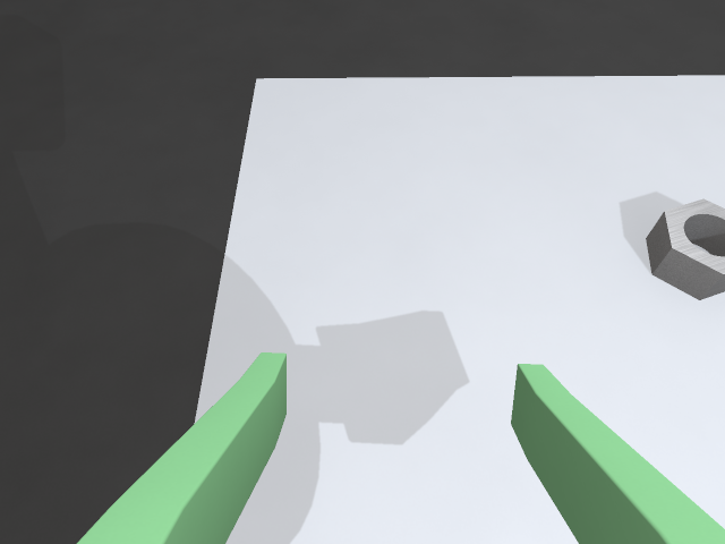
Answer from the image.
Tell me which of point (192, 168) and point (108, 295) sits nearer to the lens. Point (108, 295).
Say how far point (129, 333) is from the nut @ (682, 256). About 24.3cm apart.
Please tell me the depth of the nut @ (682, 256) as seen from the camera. 23.3cm or so.
